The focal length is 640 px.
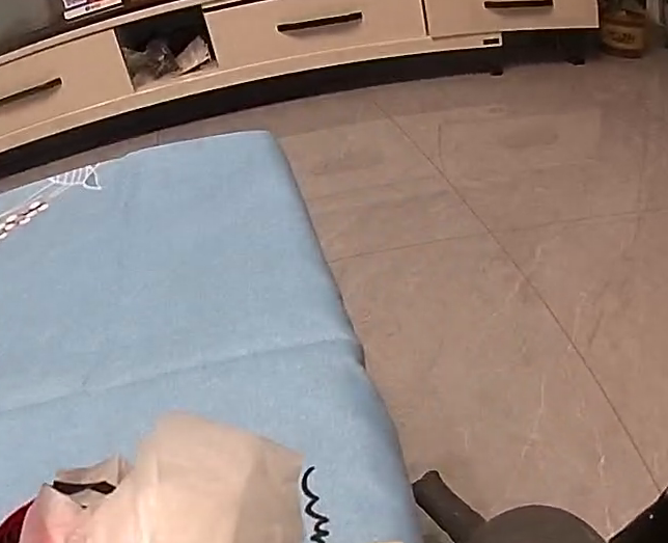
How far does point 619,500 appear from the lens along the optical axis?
650 mm

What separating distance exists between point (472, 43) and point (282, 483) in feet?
6.25

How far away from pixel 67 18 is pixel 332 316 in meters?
1.65

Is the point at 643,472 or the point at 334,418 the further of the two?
the point at 643,472

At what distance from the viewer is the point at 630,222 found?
1133 mm

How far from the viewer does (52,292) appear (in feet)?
1.03

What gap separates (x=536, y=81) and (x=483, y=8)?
0.26 m

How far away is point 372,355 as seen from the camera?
891 millimetres

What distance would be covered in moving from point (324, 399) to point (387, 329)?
714mm

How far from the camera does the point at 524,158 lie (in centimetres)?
137.1

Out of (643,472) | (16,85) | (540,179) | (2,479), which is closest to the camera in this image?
(2,479)

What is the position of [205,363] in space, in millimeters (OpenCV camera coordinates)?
(-51, 37, 250)

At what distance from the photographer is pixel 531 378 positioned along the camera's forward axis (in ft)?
2.70

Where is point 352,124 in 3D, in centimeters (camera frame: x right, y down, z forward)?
(5.9, -37.6, 161.2)

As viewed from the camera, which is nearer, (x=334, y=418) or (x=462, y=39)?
(x=334, y=418)

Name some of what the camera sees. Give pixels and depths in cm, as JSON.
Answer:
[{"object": "white plastic bag", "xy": [182, 541], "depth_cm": 8.3}]

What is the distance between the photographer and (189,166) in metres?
0.42

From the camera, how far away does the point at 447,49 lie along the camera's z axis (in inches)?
70.56
